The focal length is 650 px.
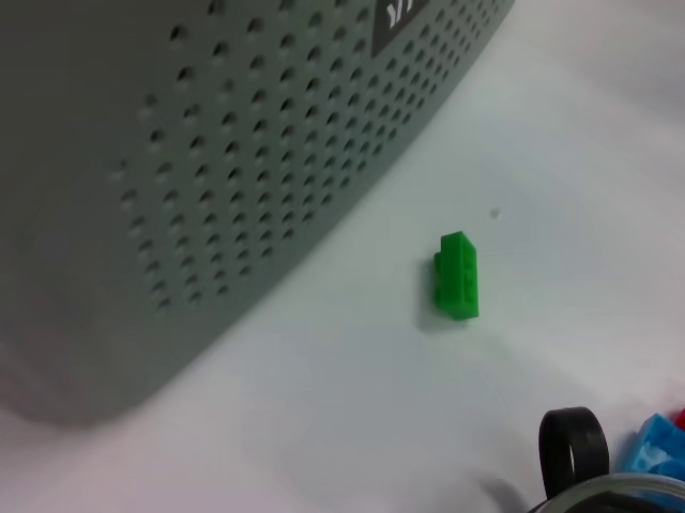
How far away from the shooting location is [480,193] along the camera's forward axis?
0.955 feet

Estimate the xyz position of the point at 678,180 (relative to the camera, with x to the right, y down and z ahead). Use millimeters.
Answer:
(157, -37, 303)

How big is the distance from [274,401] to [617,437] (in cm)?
12.4

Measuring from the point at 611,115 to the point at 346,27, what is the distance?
19.8 centimetres

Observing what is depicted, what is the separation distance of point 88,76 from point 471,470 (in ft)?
0.584

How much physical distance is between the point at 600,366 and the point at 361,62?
14.9cm

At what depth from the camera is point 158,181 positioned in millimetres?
148

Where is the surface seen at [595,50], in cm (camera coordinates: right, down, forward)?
(13.6, -11.1, 34.5)

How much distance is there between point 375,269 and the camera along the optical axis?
267mm

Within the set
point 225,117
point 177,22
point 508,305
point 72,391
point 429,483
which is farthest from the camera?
point 508,305

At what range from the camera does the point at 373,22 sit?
185mm

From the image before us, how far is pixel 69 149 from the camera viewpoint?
0.395 feet

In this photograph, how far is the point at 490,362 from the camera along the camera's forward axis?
249 mm

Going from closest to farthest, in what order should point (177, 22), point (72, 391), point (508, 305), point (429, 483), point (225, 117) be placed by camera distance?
point (177, 22)
point (225, 117)
point (72, 391)
point (429, 483)
point (508, 305)

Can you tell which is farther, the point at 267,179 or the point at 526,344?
the point at 526,344

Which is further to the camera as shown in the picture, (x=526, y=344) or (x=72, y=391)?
(x=526, y=344)

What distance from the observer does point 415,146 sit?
303mm

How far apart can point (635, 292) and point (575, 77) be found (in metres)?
0.124

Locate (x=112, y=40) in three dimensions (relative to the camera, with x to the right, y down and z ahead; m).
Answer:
(-0.038, -0.038, 0.113)

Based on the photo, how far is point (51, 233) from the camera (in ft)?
0.429

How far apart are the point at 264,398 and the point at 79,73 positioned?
0.488 ft

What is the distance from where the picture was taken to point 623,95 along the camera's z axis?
329 millimetres

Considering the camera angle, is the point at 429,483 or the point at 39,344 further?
the point at 429,483
